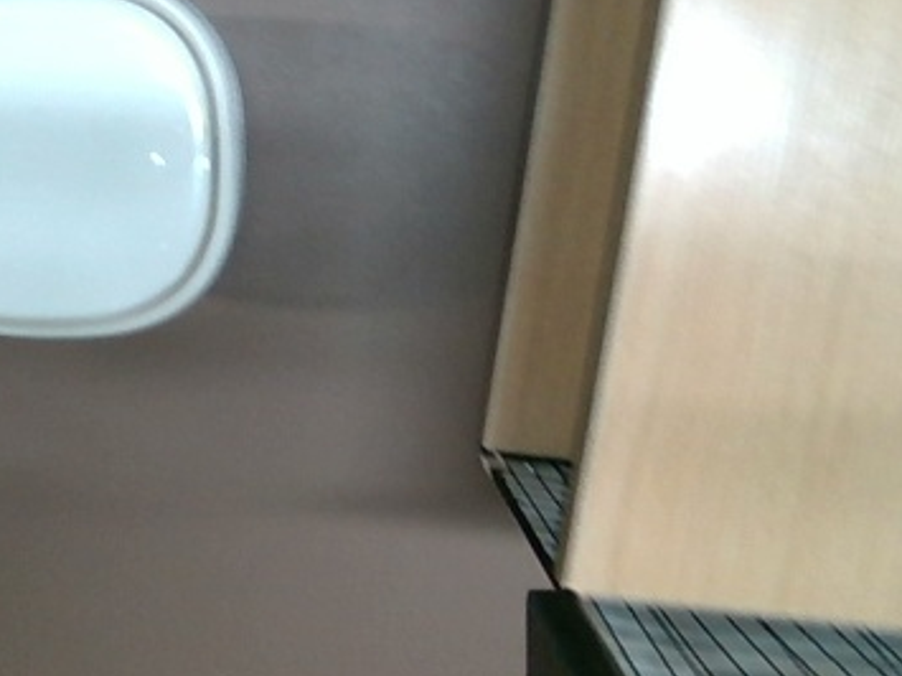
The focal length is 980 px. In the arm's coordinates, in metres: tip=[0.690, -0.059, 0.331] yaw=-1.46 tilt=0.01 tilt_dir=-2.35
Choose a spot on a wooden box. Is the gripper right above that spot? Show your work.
Wooden box: at (804, 196)
Spot straight below the gripper: (288, 261)
Gap right in the image ≈ 0.175 m
Gap up in the image ≈ 0.042 m
Image right, in the arm's axes = (cos(yaw), sin(yaw)) = (cos(-1.46), sin(-1.46)) = (0.111, -0.994)
Image up, in the arm's axes = (-sin(yaw), cos(yaw)) = (0.994, 0.111)
Move = gap right * image right + gap up * image up = 0.175 * (0.111, -0.994) + 0.042 * (0.994, 0.111) = (0.061, -0.169) m
New position = tip + move = (0.690, -0.059) + (0.061, -0.169) = (0.751, -0.228) m
Length of the move = sqrt(0.061^2 + (-0.169)^2) = 0.180 m
Lined up (within 0.02 m)? 0.180 >= 0.02, so no
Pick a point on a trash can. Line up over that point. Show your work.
Trash can: at (57, 148)
Spot straight below the gripper: (288, 261)
Gap right in the image ≈ -0.078 m
Gap up in the image ≈ 0.063 m
Image right, in the arm's axes = (cos(yaw), sin(yaw)) = (cos(-1.46), sin(-1.46)) = (0.111, -0.994)
Image up, in the arm's axes = (-sin(yaw), cos(yaw)) = (0.994, 0.111)
Move = gap right * image right + gap up * image up = -0.078 * (0.111, -0.994) + 0.063 * (0.994, 0.111) = (0.054, 0.085) m
New position = tip + move = (0.690, -0.059) + (0.054, 0.085) = (0.744, 0.026) m
Length of the move = sqrt(0.054^2 + 0.085^2) = 0.101 m
Lined up before moving (within 0.02 m)? 0.101 >= 0.02, so no
